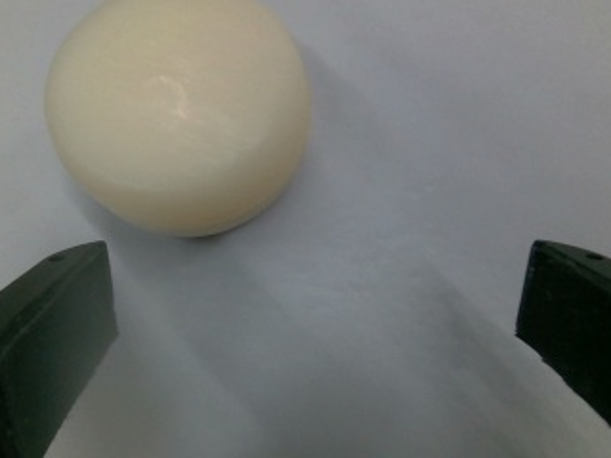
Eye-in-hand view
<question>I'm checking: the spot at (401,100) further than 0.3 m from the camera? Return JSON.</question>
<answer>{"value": false}</answer>
